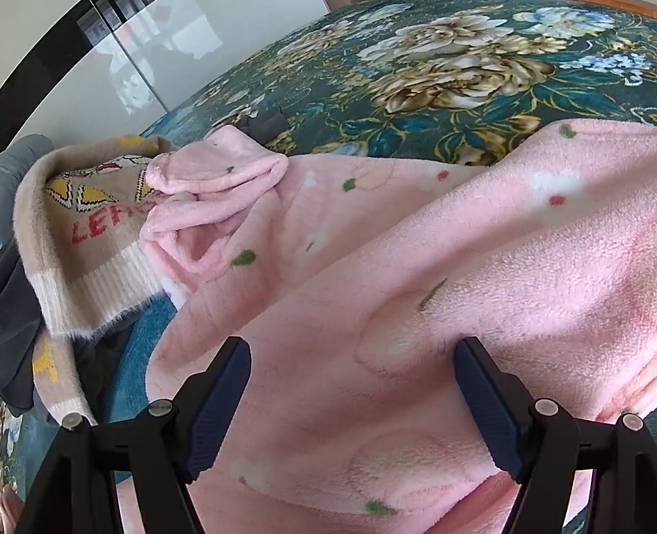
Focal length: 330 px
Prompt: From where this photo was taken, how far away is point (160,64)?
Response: 1.273 metres

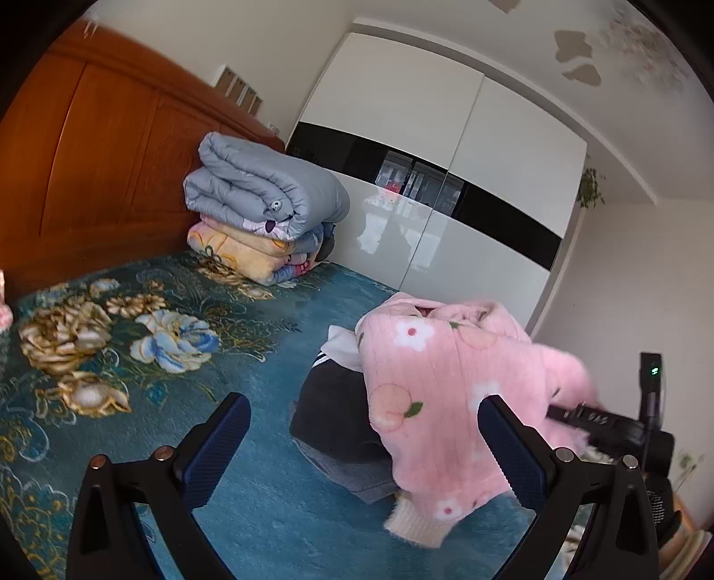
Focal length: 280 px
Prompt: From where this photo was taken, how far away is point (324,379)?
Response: 0.344 metres

